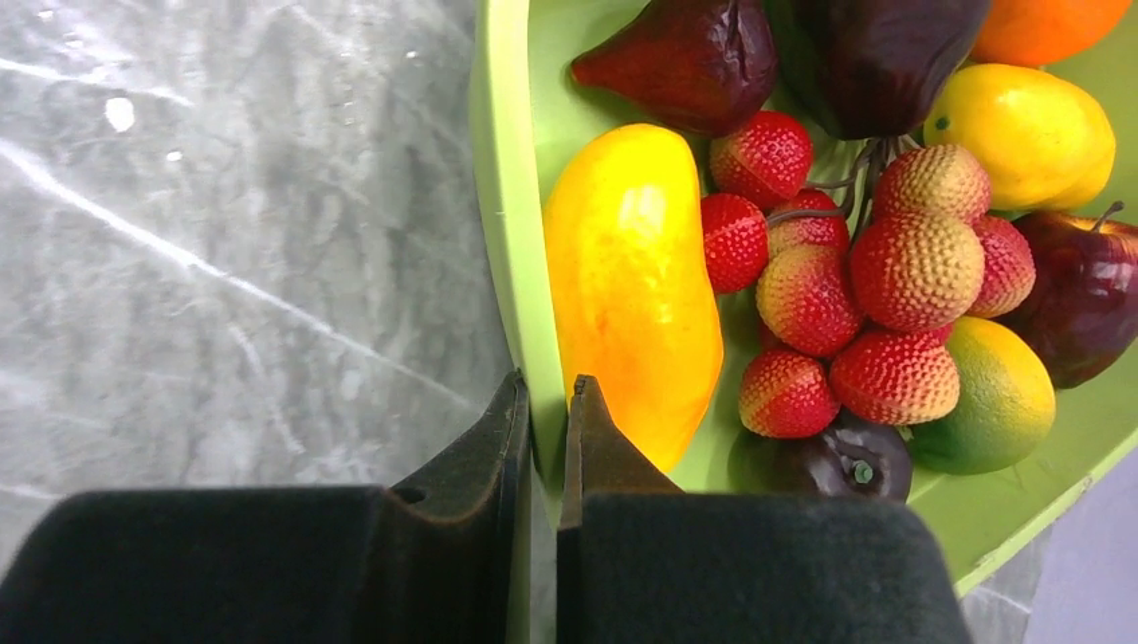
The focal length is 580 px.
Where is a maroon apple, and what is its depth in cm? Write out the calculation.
Location: (1072, 321)
Edge pixels: (1067, 213), (1067, 388)
Apparent span = 388 - 213 = 175 px
True span ≈ 8.1 cm
Distance = focal length * true span / apparent span = 580 * 8.1 / 175 = 26.8 cm
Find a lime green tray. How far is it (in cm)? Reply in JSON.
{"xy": [721, 463], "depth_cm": 25.4}
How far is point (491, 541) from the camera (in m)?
0.074
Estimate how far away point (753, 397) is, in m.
0.219
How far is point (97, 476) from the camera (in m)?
0.166
